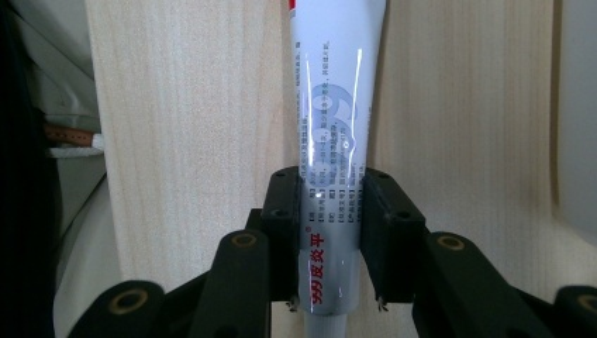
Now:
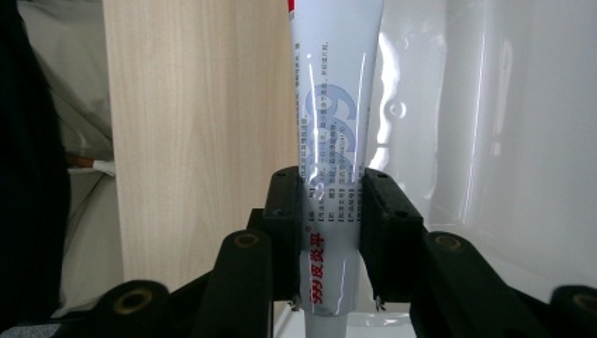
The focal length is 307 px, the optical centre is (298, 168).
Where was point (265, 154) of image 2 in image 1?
[442, 62]
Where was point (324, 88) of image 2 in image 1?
moved
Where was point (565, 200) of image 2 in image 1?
out of view
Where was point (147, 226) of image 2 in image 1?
[175, 246]
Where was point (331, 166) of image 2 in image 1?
moved
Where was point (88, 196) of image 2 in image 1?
[90, 195]
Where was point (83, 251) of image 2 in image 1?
[85, 286]
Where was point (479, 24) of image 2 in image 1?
out of view
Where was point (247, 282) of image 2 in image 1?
on the gripper
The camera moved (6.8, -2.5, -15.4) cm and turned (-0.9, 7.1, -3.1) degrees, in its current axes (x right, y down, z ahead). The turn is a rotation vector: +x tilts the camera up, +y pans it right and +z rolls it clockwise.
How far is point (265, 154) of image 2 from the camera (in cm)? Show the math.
Same point in image 1: (442, 62)
Lens distortion: small
With the camera's turn undone = (442, 62) rotated by (0.9, -7.1, 3.1) degrees = (404, 69)
Parallax in x = 404 - 265 = 139 px
Pixels from centre = 404 - 298 = 106 px
Depth = (focal length * move right - pixels from centre * move ahead) / parallax = (307 * 6.8 - 106 * (-15.4)) / 139 = (2087.6 - (-1632.4)) / 139 = 3720 / 139 = 26.8 cm
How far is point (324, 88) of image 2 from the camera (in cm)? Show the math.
Same point in image 1: it moved, so can't triangulate
Depth by eye ~ 8.3 cm
